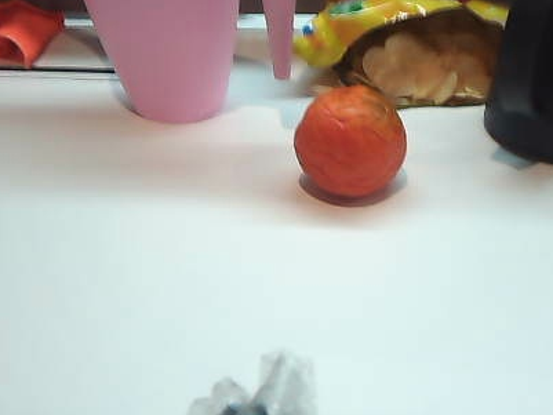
Can you estimate how wide the orange fruit located at [349, 139] actually is in millimetres?
71 millimetres.

How far does the camera sit from the orange fruit located at [349, 139] in millimetres?
388 millimetres.

